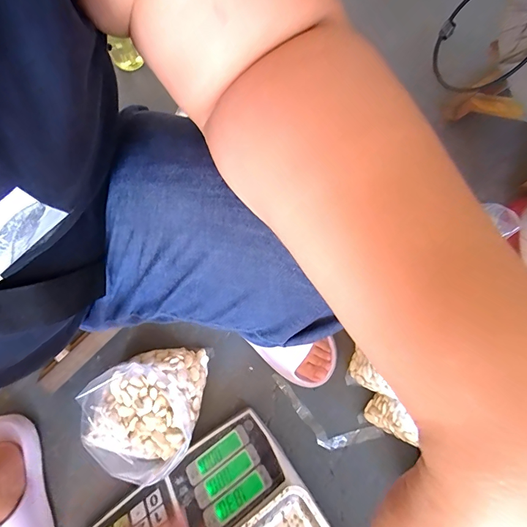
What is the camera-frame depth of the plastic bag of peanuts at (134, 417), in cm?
54.0
